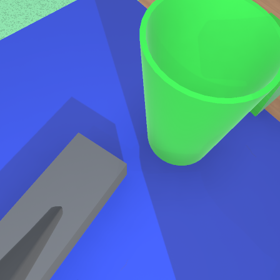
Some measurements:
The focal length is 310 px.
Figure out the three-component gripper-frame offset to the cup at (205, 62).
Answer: 16 mm to the right, 46 mm up, 117 mm forward.
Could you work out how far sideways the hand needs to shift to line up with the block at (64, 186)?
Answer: 78 mm to the left.
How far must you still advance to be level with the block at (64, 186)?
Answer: 83 mm.
